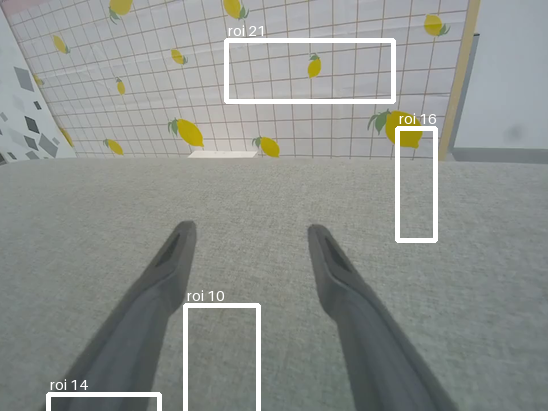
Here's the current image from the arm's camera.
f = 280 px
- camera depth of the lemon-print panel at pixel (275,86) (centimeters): 71
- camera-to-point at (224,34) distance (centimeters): 67
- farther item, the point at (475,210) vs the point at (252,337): point at (475,210)
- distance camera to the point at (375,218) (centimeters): 18
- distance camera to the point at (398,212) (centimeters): 18
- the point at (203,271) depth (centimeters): 15
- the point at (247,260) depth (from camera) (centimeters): 15
